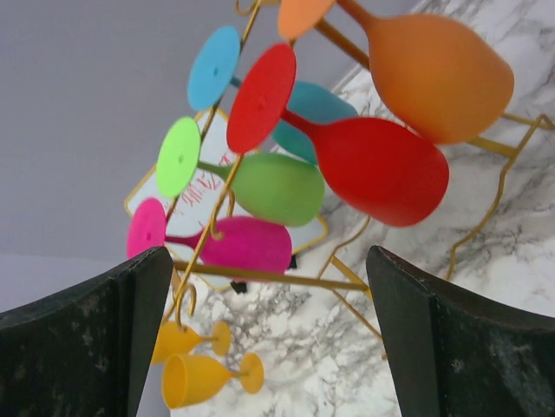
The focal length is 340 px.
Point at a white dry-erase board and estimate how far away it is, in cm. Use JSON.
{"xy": [193, 208], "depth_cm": 63.5}
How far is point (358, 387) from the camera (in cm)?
49.4
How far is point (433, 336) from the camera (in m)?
0.084
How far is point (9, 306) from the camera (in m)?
0.799
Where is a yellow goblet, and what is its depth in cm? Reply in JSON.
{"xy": [193, 378], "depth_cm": 54.2}
